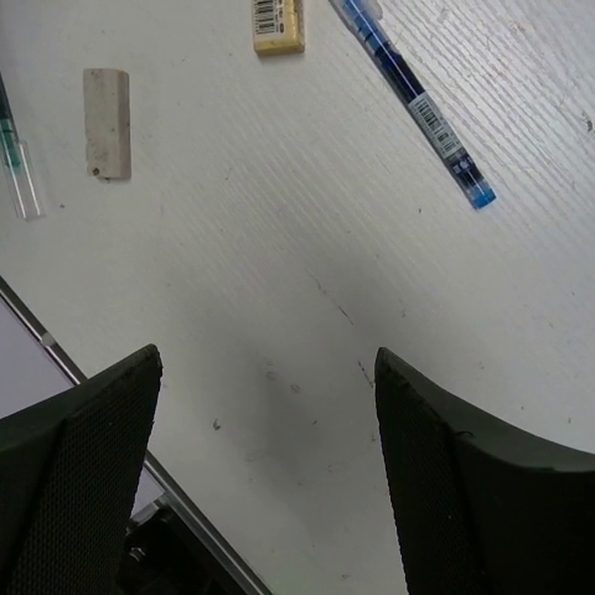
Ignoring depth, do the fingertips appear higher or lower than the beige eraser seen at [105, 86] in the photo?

The fingertips are lower in the photo.

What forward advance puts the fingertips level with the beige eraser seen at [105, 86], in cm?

16.1 cm more.

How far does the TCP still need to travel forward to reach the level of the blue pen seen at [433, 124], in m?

The blue pen seen at [433, 124] is 0.117 m ahead.

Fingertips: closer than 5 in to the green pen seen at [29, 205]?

no

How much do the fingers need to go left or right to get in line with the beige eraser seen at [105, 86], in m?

For the beige eraser seen at [105, 86]: 0.087 m to the left.

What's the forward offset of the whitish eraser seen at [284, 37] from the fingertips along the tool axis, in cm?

15.0 cm along the approach axis.

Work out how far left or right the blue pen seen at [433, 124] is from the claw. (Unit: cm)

7.1 cm to the right or so.

